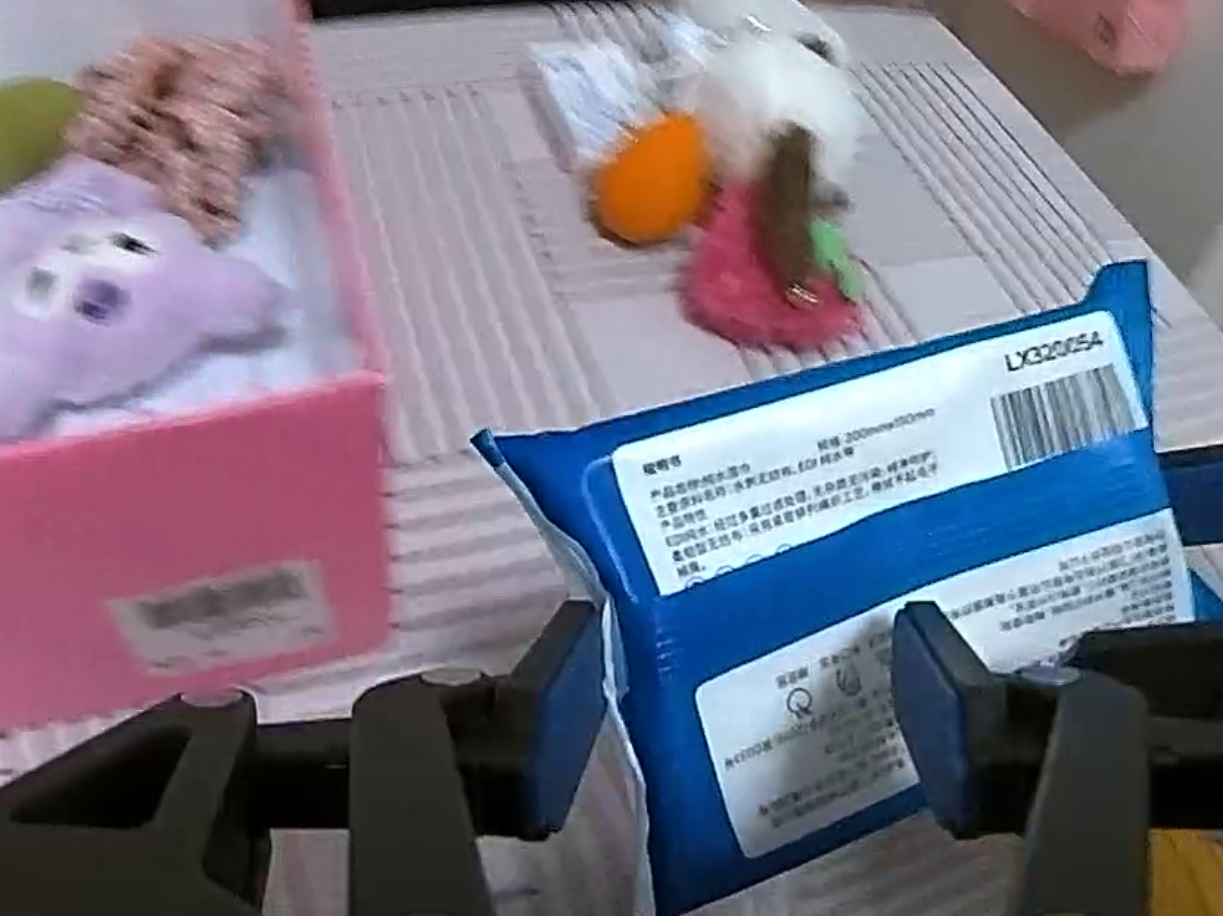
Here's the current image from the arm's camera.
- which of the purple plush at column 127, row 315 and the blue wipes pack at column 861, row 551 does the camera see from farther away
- The purple plush, it's more distant.
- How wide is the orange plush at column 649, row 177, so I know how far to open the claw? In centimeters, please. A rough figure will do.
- Looks like 5 centimeters.
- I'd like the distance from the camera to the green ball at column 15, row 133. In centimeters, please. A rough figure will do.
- The depth is 34 centimeters.
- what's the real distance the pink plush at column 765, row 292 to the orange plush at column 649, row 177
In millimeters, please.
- About 63 millimeters apart.
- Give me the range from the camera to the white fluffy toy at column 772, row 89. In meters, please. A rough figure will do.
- It's 0.39 meters away.
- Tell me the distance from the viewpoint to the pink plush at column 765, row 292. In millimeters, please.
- Maybe 367 millimeters.
